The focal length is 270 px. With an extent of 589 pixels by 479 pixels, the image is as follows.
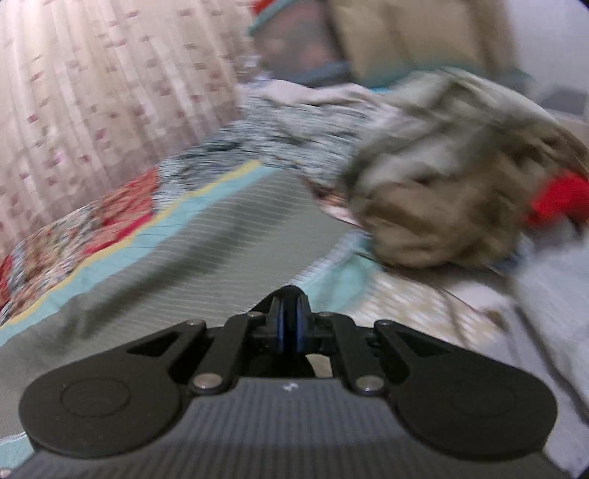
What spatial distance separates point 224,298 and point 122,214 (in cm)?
48.2

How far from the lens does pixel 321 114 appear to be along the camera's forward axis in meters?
0.55

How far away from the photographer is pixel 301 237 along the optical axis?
39.1 cm

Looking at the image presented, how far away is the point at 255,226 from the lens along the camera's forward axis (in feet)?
1.50

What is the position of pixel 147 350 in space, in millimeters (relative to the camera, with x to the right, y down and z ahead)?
(-42, 34, 70)

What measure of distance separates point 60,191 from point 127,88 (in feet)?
1.77

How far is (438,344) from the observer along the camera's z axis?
70 millimetres

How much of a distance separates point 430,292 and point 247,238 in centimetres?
30.6

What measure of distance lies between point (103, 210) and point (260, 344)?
942 mm

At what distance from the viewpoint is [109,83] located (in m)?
0.85

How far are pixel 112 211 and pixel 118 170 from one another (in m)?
0.42

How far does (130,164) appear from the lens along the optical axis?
41.41 inches

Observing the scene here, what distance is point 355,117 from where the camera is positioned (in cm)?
51.0

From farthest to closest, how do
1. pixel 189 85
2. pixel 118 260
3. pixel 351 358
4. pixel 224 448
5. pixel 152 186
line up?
pixel 189 85
pixel 152 186
pixel 118 260
pixel 351 358
pixel 224 448

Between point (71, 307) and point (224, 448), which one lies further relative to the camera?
point (71, 307)

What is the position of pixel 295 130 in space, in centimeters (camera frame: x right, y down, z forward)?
(1.3, -23.5, 57.8)

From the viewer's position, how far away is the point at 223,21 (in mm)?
951

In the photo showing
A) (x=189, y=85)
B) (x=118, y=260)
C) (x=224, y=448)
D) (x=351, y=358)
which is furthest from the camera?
(x=189, y=85)

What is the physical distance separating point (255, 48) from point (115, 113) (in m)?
0.65

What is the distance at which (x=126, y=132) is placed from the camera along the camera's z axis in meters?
0.98

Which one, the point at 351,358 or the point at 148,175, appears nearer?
the point at 351,358

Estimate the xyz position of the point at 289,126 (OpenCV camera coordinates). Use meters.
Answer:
(0.002, -0.252, 0.595)
